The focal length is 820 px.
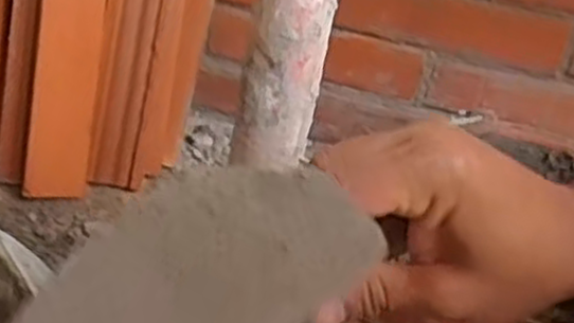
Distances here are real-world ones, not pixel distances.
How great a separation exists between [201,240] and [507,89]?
626 millimetres

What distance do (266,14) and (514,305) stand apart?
18.2 centimetres

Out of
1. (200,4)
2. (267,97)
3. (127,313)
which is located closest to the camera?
(127,313)

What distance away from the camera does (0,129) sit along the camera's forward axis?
0.78 m

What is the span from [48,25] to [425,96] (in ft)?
1.27

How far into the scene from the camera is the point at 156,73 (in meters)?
0.80

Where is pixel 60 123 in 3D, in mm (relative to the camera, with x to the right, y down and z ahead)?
(-216, -36, 775)

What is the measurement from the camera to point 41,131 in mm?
773

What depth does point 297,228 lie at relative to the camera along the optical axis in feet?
0.86

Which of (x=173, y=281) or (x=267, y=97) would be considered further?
(x=267, y=97)

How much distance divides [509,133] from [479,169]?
385 millimetres

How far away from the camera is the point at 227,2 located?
2.805 ft

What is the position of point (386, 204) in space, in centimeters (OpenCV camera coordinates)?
(3.8, 1.6, 31.7)

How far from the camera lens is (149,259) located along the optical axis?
10.01 inches

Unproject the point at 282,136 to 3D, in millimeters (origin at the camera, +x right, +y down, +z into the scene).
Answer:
(-3, -14, 445)

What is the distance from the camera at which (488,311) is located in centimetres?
32.5

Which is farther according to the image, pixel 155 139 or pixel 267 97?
pixel 155 139

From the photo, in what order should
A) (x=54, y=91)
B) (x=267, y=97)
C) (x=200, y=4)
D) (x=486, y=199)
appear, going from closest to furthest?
(x=486, y=199)
(x=267, y=97)
(x=54, y=91)
(x=200, y=4)

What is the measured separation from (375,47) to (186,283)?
2.057 ft

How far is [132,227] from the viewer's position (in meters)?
0.27

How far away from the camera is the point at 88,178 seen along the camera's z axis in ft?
2.62

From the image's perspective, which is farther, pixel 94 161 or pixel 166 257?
pixel 94 161

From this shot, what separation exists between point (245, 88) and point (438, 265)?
16.1cm
